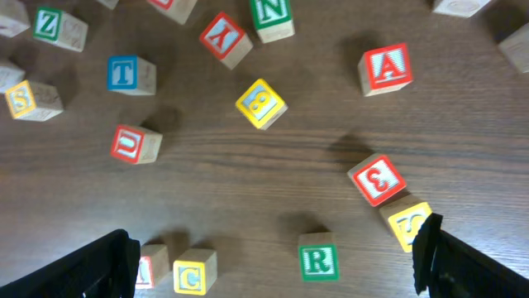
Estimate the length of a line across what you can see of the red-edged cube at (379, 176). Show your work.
Physical span: about 3.1 cm
Edges: (360, 191), (394, 166)
Span in pixels = sqrt((394 - 360)^2 + (191 - 166)^2) = 42 px
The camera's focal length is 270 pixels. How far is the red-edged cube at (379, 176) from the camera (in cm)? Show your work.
Depth = focal length * physical span / span in pixels = 270 * 3.1 / 42 = 19.9 cm
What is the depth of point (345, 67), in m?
0.238
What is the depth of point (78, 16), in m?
0.288
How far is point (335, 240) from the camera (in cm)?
24.3
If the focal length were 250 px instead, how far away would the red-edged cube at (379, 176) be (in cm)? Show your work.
Depth = focal length * physical span / span in pixels = 250 * 3.1 / 42 = 18.5 cm
